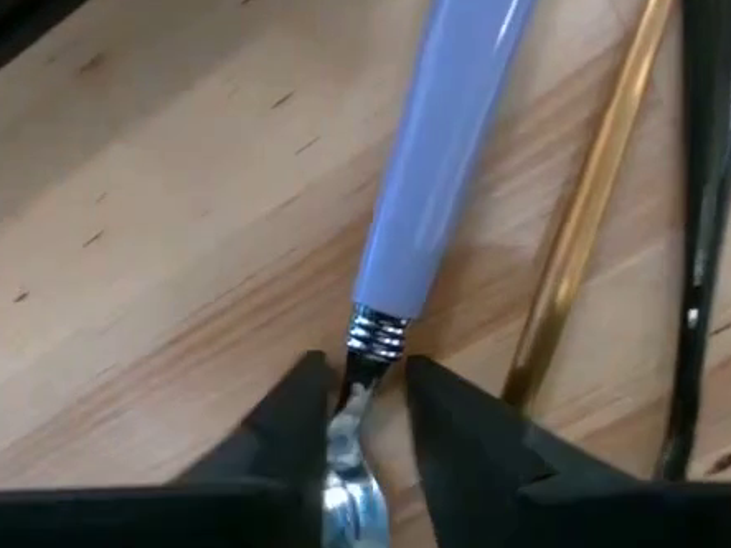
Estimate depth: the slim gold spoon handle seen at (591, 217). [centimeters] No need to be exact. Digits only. 11
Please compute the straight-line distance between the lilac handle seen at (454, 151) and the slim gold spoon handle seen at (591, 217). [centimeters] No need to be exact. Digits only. 3
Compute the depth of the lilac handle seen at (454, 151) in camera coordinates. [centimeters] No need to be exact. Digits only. 9
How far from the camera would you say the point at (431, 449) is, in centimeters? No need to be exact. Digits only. 9
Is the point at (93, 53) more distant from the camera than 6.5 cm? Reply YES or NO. YES.
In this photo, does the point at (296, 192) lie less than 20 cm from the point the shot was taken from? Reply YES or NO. YES.
